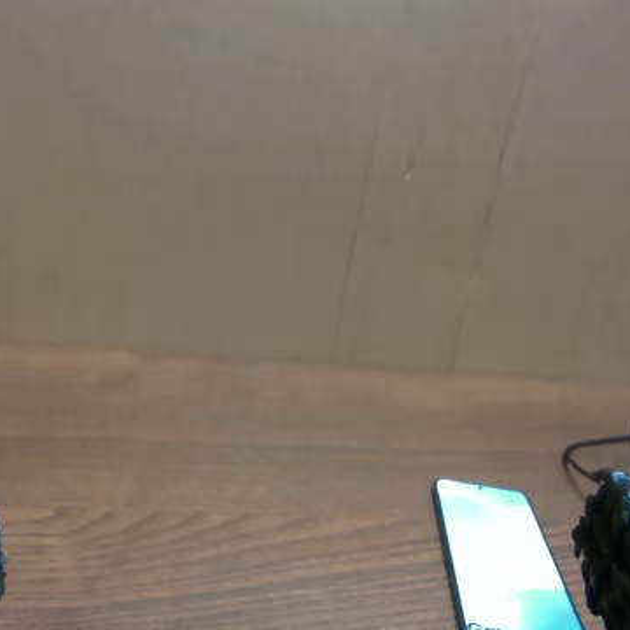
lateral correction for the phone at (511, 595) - Right
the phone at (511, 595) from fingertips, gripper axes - Right: 15.0 cm, down: 24.3 cm and forward: 17.2 cm
